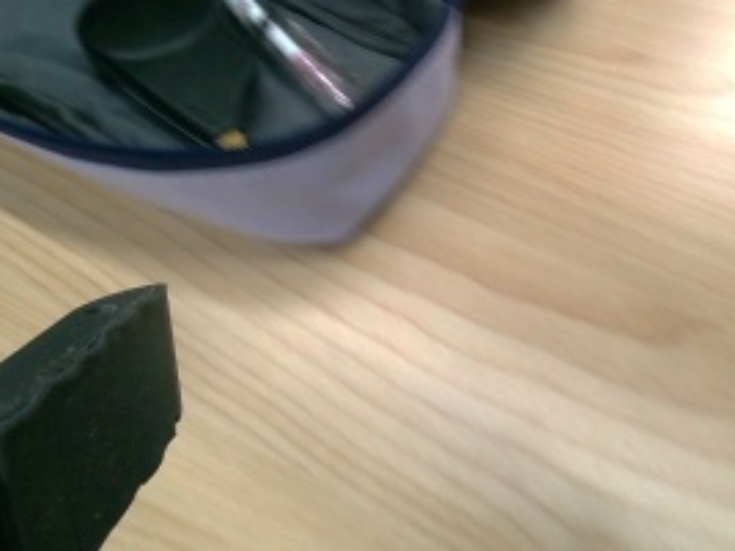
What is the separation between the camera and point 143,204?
0.650 ft

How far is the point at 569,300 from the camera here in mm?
164

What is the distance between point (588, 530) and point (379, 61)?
6.34 inches

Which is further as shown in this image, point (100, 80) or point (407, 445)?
point (100, 80)

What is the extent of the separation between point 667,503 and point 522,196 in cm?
9.5

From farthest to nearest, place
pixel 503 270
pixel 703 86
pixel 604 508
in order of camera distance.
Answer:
1. pixel 703 86
2. pixel 503 270
3. pixel 604 508

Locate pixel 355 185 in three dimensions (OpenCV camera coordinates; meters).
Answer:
(-0.003, -0.025, 0.164)

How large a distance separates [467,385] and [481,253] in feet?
0.135

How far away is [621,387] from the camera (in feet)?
0.492

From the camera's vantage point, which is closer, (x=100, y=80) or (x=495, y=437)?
(x=495, y=437)

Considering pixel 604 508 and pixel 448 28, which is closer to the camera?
pixel 604 508

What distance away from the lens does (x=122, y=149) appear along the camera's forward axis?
0.506 feet

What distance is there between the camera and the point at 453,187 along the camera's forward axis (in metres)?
0.188

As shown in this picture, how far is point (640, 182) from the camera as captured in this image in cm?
18.1

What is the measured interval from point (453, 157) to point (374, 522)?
4.48 inches

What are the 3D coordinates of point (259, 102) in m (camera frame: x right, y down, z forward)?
(-0.035, -0.056, 0.197)

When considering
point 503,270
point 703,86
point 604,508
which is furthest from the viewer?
point 703,86

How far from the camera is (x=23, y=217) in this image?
0.200 meters

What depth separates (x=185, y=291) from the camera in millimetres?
179

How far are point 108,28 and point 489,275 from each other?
15.3cm

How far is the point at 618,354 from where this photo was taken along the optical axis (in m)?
0.154

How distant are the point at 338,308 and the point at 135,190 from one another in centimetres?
6.6

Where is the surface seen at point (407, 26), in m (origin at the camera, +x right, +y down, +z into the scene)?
(0.015, -0.089, 0.209)
